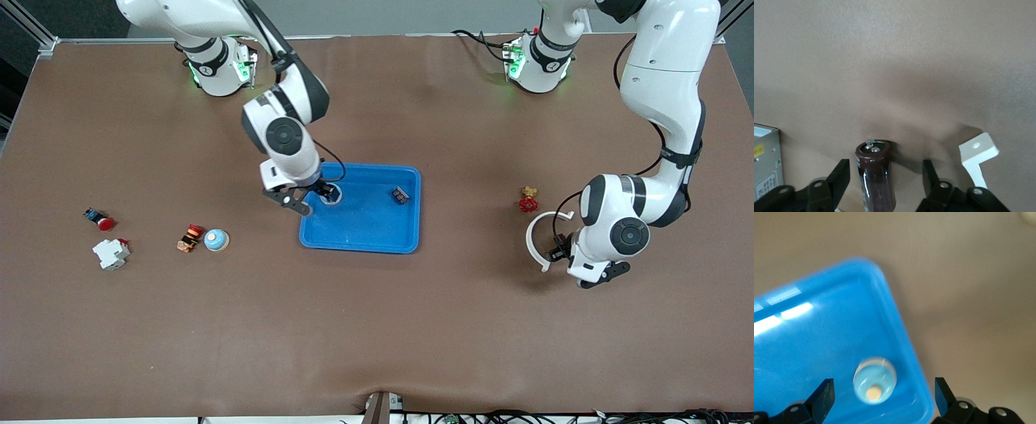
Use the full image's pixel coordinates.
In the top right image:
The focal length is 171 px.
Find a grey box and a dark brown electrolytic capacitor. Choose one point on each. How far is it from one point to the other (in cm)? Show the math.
Grey box: at (765, 165), depth: about 16.5 cm
Dark brown electrolytic capacitor: at (875, 176), depth: about 13.7 cm
Gap across the image: about 11.1 cm
Depth gap = 16.5 - 13.7 = 2.8 cm
Total distance = sqrt(gap across the image^2 + depth gap^2) = sqrt(11.1^2 + 2.8^2) = 11.4 cm
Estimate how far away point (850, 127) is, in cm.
15.9
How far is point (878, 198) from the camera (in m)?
0.142
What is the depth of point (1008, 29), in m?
0.115
